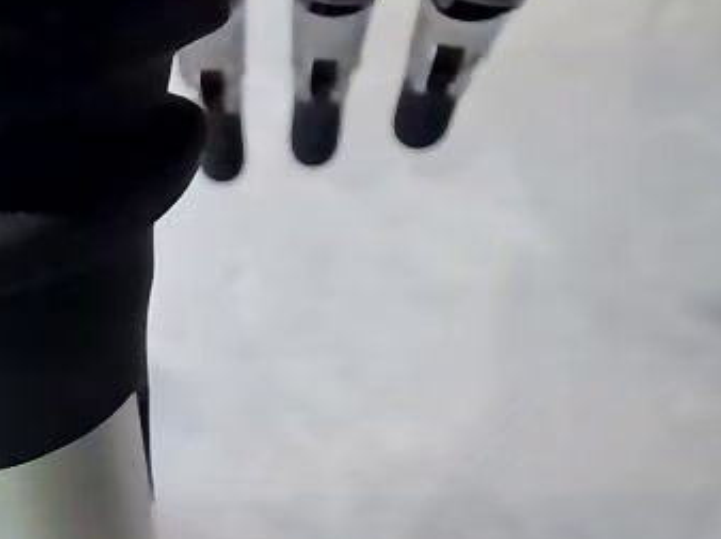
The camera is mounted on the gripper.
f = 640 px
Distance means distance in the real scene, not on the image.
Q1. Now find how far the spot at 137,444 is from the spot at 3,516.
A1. 1.6 cm.

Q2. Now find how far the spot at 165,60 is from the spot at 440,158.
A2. 16.9 cm.

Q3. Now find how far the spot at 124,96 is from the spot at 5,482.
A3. 4.1 cm.

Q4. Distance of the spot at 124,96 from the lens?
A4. 5.1 cm.

